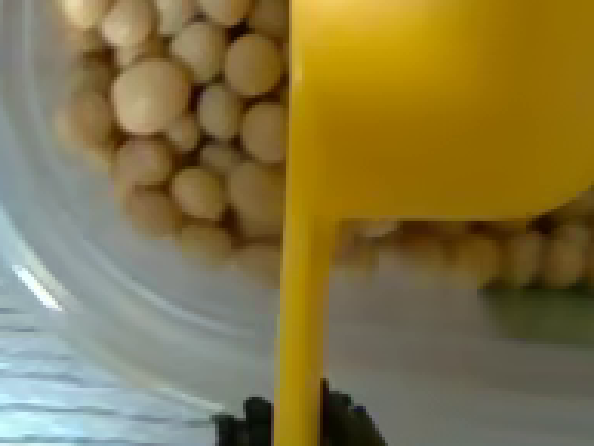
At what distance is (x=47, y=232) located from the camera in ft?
0.32

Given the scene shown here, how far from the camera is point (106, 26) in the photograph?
11.0cm

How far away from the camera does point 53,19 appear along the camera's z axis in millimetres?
105

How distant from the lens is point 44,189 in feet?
0.32

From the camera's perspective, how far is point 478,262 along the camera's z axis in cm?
12.0
